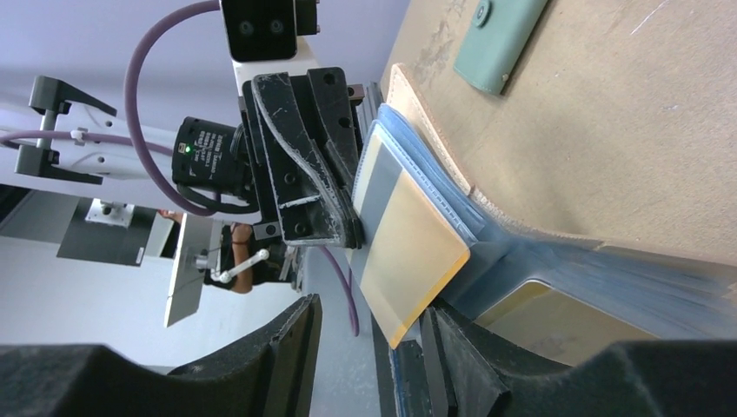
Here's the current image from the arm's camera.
Of the spot at column 204, row 256 and the spot at column 234, row 323, the camera is closer to the spot at column 204, row 256.
For the spot at column 526, row 58 versus the spot at column 400, row 166, closer to the camera is the spot at column 400, row 166.
The spot at column 193, row 380 is at a depth of 4.4 centimeters.
The camera sees the spot at column 608, row 195 at a depth of 20.3 centimeters.
The distance from the camera to the spot at column 618, row 93 is 20.9 centimeters.
